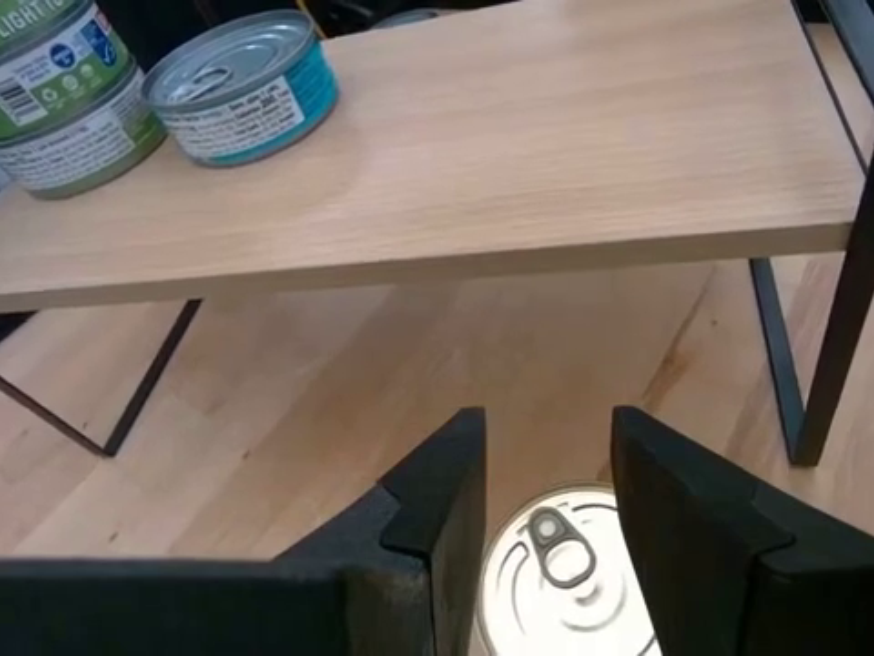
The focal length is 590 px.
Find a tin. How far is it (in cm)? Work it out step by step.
Position in the image: (239, 90)
Edge pixels: (168, 128), (321, 52)
Size in pixels = √((321 - 168)² + (128 - 52)²) = 171 px
Actual size ≈ 7.4 cm
Distance from the camera = focal length × actual size / size in pixels = 590 × 7.4 / 171 = 25.5 cm
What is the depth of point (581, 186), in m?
0.20
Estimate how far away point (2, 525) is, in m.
0.36
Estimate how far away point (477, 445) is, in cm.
8.8
